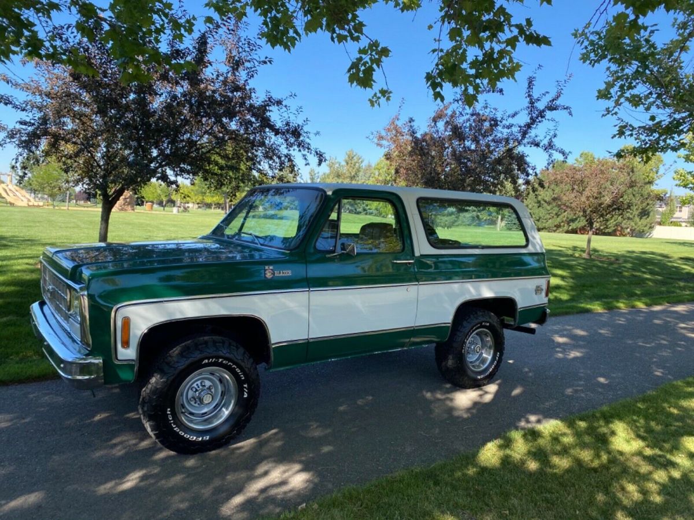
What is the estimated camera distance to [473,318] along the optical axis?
192 inches

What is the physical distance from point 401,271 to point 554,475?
77.5 inches

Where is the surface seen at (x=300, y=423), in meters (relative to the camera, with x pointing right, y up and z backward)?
(-0.39, -1.38, -3.96)

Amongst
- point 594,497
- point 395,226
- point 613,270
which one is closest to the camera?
point 594,497

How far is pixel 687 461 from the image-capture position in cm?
358

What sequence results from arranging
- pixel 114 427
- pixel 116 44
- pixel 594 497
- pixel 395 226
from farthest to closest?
pixel 116 44
pixel 395 226
pixel 114 427
pixel 594 497

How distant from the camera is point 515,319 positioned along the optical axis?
17.2 ft

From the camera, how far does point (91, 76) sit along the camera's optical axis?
6.16 metres

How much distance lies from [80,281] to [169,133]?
4.50 metres

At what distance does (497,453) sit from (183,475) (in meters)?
2.27

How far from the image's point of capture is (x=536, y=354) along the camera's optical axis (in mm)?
6273

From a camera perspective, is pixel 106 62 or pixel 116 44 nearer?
pixel 116 44

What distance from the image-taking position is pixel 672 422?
167 inches

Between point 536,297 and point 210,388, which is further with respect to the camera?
point 536,297

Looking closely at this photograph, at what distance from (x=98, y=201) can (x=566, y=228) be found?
49.5 meters

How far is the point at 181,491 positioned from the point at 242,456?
54 cm

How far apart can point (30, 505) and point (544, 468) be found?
3331 mm

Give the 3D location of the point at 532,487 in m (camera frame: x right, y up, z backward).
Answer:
(1.24, -1.52, -3.13)

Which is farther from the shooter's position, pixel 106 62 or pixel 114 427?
pixel 106 62

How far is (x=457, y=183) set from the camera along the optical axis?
1196cm

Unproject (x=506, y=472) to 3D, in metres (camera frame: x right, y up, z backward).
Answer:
(1.12, -1.50, -3.30)

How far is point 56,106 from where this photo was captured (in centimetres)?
670

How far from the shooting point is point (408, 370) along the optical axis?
5.45 meters
